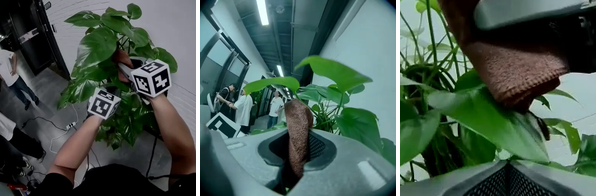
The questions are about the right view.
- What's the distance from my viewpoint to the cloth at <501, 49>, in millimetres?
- Estimated at 102 mm.
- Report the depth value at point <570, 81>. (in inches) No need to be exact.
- 22 in, roughly.
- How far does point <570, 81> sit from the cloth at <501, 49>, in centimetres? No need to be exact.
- My estimate is 59 cm.
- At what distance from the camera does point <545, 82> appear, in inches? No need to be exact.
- Estimated at 4 in.
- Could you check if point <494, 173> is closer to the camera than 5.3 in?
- Yep
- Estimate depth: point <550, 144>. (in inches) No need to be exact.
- That's 24 in.
